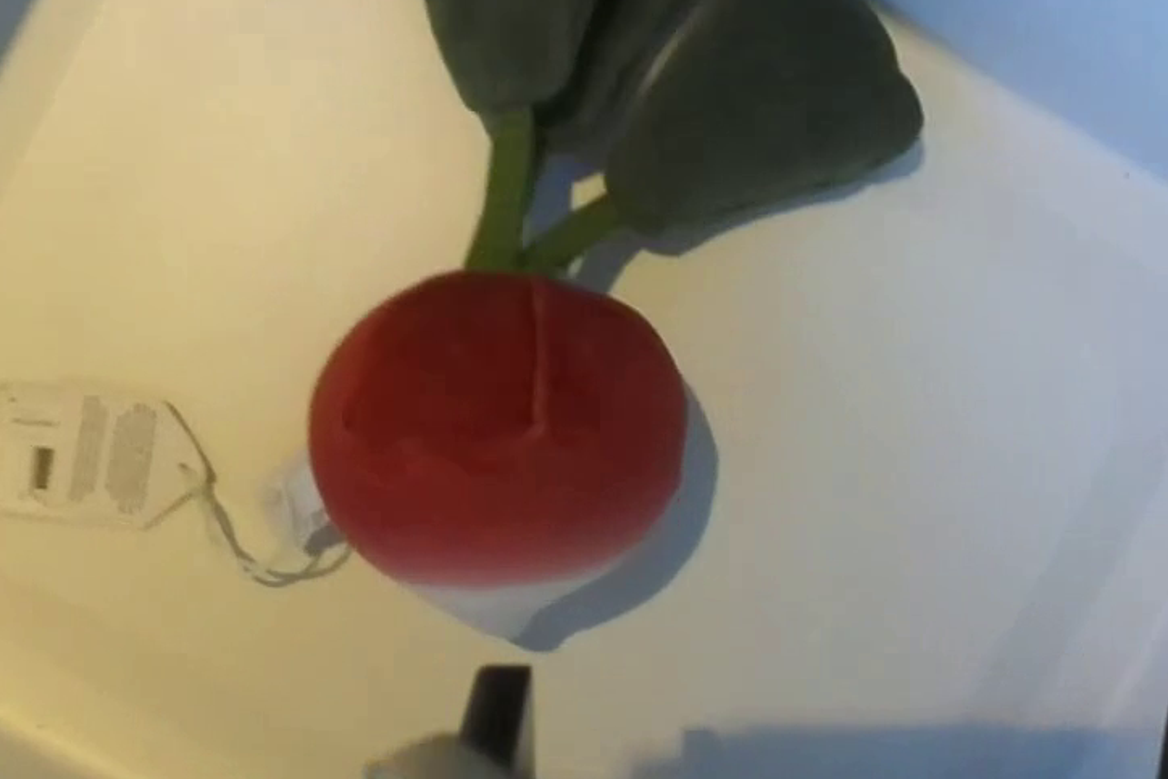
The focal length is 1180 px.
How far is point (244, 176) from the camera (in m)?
0.291
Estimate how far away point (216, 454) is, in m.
0.299
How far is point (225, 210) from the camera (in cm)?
29.2
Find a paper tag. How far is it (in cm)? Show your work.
Location: (99, 458)
Endpoints: (94, 524), (104, 388)
Size in pixels = √((104 - 94)² + (524 - 388)²) = 136 px
Physical size ≈ 3.5 cm
Depth = focal length · physical size / size in pixels = 1180 · 3.5 / 136 = 30.4 cm
